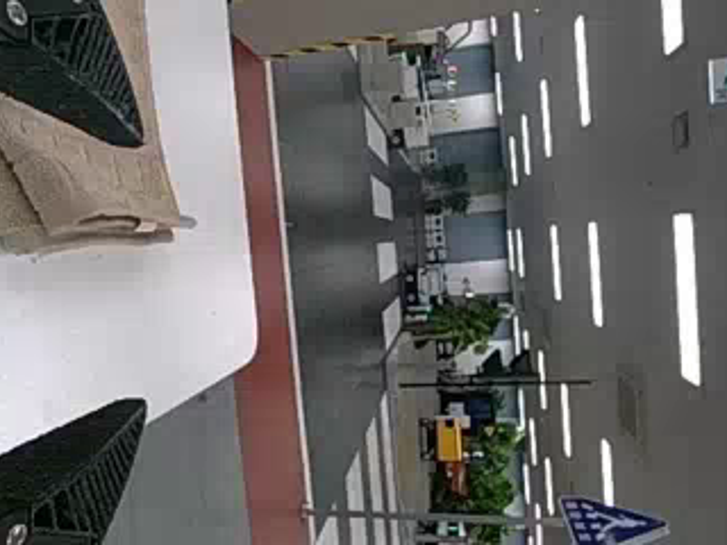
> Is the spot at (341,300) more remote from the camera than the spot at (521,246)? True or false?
False.
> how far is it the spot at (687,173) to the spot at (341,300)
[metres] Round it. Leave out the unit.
2.9
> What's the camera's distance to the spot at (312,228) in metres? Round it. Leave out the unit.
3.9
